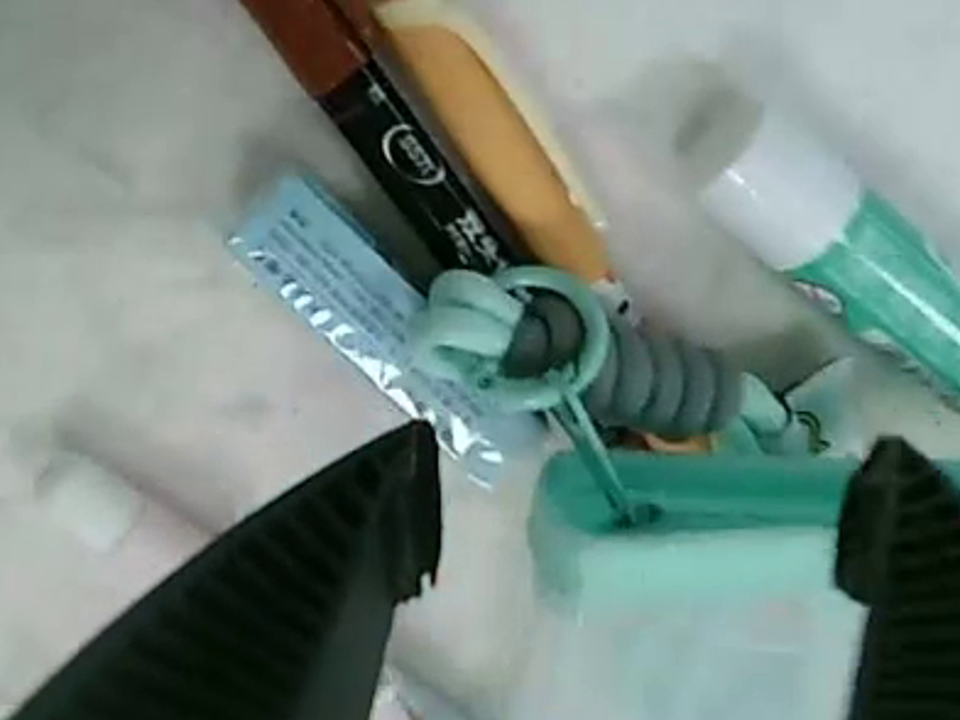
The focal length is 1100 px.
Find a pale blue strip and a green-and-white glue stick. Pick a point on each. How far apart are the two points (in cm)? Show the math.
Pale blue strip: pixel (351, 322), depth: about 17.4 cm
Green-and-white glue stick: pixel (885, 297), depth: about 18.5 cm
Difference across the image: about 8.8 cm
Depth difference = 18.5 - 17.4 = 1.1 cm
Distance = sqrt(difference across the image^2 + depth difference^2) = sqrt(8.8^2 + 1.1^2) = 8.9 cm
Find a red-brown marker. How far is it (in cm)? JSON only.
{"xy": [300, 15], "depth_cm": 16.7}
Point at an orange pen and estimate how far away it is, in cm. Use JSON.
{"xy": [473, 123], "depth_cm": 17.6}
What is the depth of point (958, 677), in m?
0.09
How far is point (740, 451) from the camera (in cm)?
18.6
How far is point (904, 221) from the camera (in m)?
0.19
